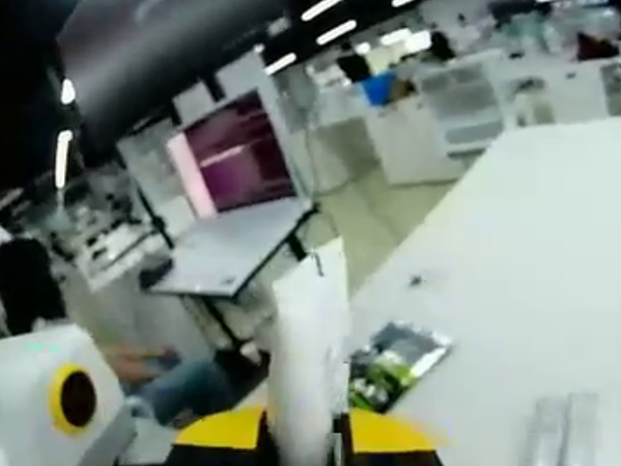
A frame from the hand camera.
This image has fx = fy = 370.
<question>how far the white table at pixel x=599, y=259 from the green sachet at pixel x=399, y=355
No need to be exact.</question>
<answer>approximately 12 inches</answer>
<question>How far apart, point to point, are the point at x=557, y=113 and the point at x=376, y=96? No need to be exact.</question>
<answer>approximately 58 inches</answer>
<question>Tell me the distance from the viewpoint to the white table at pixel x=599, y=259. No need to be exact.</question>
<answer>approximately 15 inches</answer>
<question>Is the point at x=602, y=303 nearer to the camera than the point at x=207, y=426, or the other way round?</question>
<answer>the point at x=207, y=426</answer>
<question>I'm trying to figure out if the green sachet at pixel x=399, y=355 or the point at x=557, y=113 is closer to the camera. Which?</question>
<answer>the green sachet at pixel x=399, y=355</answer>
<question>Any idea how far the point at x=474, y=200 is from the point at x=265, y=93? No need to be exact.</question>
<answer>approximately 18 inches</answer>
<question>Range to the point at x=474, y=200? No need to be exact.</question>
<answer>approximately 28 inches</answer>
